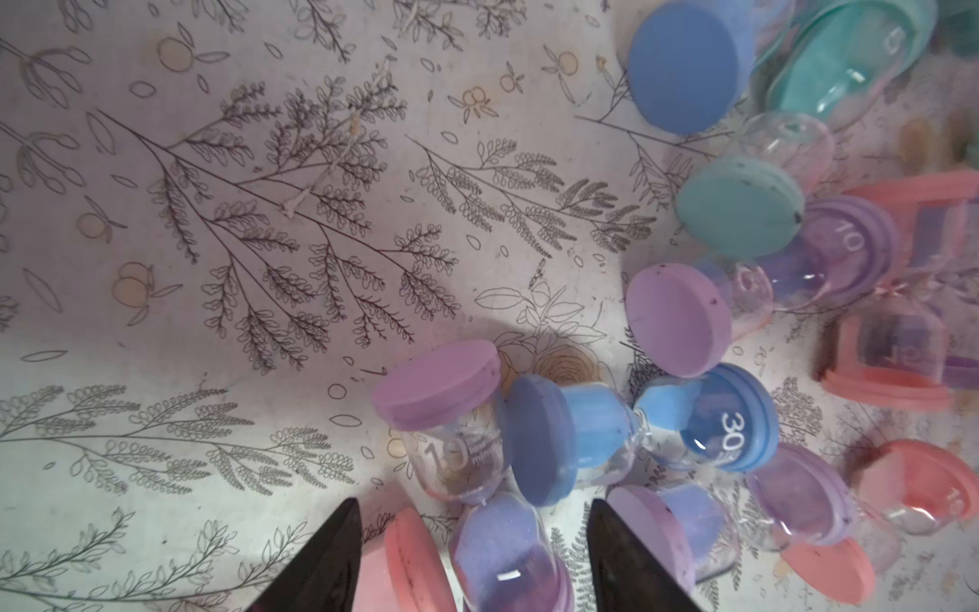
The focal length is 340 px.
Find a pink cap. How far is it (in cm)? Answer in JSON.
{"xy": [411, 554], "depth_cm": 11.8}
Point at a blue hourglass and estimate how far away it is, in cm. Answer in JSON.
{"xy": [593, 417], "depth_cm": 11.9}
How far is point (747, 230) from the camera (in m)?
0.140
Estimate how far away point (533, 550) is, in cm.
12.4
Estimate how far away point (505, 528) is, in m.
0.121
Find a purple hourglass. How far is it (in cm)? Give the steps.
Pixel: (504, 556)
Opposite edges: (457, 577), (550, 546)
Apparent size = √((550 - 457)² + (577 - 546)²) = 98 px
Real size ≈ 3.7 cm
Depth = focal length × real size / apparent size = 340 × 3.7 / 98 = 12.8 cm
